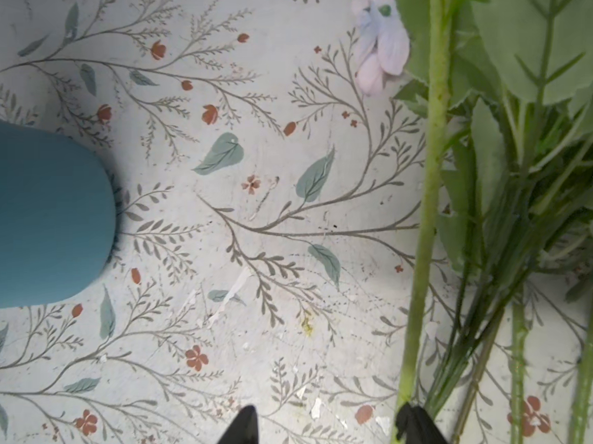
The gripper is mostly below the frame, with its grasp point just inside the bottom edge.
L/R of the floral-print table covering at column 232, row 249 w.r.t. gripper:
left
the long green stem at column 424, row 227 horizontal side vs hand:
right
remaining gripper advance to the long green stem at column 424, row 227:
63 mm
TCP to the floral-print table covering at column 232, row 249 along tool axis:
115 mm
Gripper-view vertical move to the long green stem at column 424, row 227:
up
